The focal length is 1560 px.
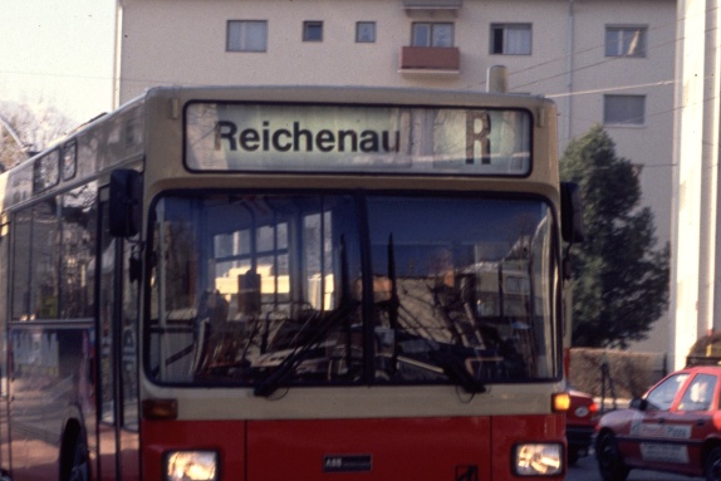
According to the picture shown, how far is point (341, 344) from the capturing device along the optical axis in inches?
323

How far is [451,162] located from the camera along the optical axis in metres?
8.69

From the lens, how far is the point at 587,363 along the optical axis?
43.0m

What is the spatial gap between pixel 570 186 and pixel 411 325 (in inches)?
55.1

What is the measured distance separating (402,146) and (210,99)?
109cm

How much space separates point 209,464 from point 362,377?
3.03 feet

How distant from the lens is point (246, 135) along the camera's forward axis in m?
8.47

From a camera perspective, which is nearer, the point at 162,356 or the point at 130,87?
the point at 162,356

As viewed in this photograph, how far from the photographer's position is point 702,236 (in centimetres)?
4275

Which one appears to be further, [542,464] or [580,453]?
[580,453]

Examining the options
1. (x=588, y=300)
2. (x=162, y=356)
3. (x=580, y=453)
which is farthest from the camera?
(x=588, y=300)

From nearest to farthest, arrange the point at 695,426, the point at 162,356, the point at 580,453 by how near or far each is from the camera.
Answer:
1. the point at 162,356
2. the point at 695,426
3. the point at 580,453

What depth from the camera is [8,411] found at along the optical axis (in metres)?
12.8

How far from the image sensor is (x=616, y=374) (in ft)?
137

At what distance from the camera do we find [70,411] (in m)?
10.2

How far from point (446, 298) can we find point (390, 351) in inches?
16.3

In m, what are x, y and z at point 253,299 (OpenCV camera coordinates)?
(-0.56, 0.31, 8.07)

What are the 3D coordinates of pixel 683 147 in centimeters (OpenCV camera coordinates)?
(924, -265, 4498)

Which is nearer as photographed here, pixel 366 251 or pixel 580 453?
pixel 366 251

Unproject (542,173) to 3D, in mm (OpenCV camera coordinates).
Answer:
(1020, -374, 8818)

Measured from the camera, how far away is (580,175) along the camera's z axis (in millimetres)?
54365

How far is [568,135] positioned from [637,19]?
570cm

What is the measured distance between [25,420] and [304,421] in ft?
14.9
